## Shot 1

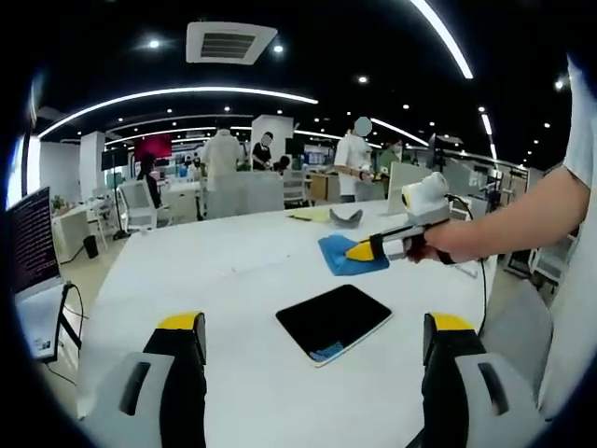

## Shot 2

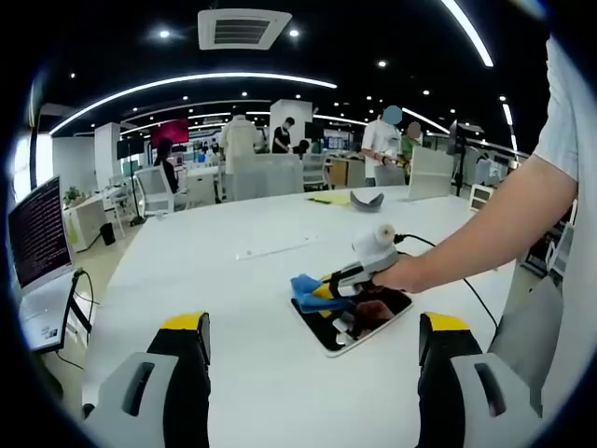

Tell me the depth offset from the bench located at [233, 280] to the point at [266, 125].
roughly 5.664 metres
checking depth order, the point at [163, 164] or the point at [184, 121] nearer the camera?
the point at [163, 164]
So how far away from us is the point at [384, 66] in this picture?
roughly 2.834 metres
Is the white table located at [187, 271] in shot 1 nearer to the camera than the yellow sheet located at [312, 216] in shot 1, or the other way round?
the white table
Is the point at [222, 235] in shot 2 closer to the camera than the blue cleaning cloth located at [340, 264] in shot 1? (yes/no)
no
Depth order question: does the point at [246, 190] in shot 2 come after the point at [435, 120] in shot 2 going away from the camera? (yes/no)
no
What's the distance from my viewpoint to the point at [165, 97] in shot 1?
roughly 2.940 metres
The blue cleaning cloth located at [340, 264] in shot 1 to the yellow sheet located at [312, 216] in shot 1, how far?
roughly 0.865 metres
